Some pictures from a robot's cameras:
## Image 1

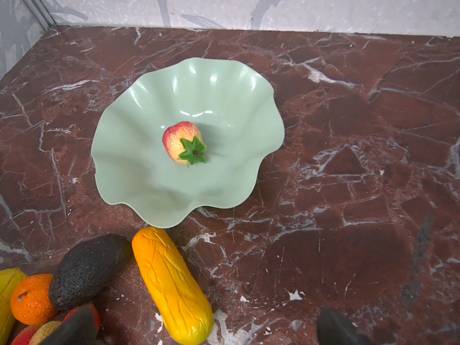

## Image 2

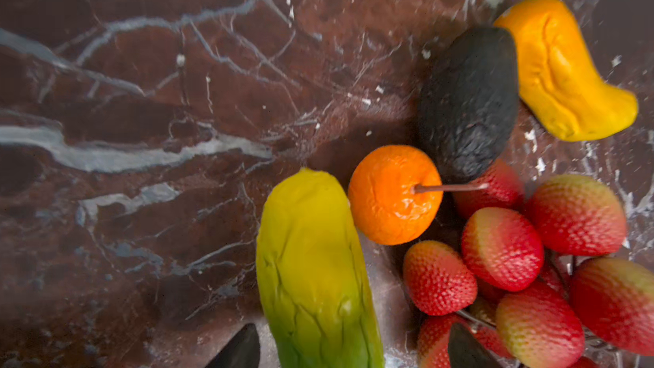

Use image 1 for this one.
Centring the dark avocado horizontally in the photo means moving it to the right.
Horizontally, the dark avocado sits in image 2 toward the right.
